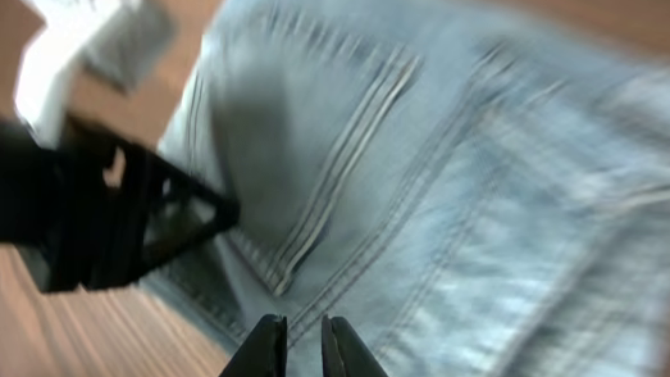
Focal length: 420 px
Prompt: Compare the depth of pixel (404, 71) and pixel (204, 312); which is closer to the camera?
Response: Pixel (404, 71).

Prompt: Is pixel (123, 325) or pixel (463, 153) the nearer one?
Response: Pixel (463, 153).

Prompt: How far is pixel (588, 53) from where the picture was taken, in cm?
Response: 20.6 centimetres.

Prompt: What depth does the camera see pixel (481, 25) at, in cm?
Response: 22.8 centimetres.

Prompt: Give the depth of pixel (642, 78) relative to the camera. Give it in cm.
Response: 19.6 centimetres.

